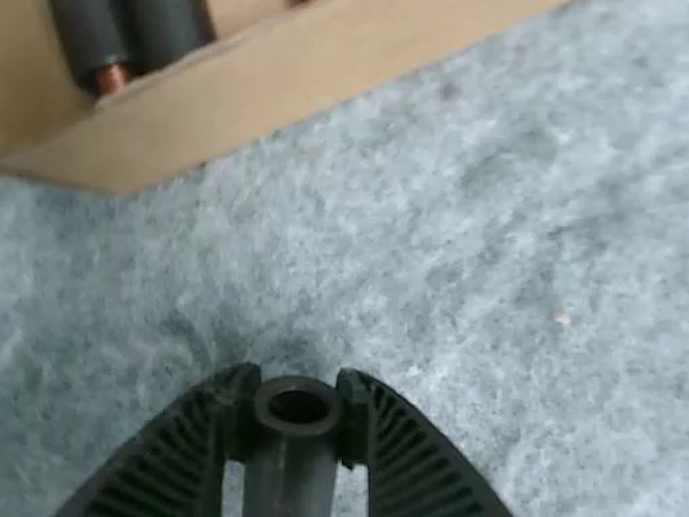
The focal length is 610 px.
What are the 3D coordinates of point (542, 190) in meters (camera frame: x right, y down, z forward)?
(0.045, -0.015, 0.140)

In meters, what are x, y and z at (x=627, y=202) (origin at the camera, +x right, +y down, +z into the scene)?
(0.062, -0.012, 0.136)

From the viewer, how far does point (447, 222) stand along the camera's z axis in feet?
0.472

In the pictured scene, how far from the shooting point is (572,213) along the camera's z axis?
13.8 cm

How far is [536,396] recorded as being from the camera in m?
0.139

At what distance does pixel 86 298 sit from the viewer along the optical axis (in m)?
0.162

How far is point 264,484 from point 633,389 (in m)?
0.082

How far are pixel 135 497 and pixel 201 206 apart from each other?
0.279ft

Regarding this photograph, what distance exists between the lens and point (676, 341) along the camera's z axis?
133mm

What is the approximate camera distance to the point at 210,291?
15.5cm

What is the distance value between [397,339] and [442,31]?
7.0cm

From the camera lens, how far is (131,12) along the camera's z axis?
0.149m

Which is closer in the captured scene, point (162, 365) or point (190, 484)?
point (190, 484)

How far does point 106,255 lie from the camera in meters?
0.161

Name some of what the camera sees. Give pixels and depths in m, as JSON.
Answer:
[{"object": "dark cylindrical sleeve", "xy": [291, 470], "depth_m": 0.112}, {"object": "open brown cardboard box", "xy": [327, 73], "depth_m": 0.129}]

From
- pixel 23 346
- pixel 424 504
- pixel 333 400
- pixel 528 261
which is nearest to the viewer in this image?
pixel 424 504

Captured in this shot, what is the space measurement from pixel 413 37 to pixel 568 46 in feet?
0.124

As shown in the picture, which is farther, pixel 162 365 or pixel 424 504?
pixel 162 365
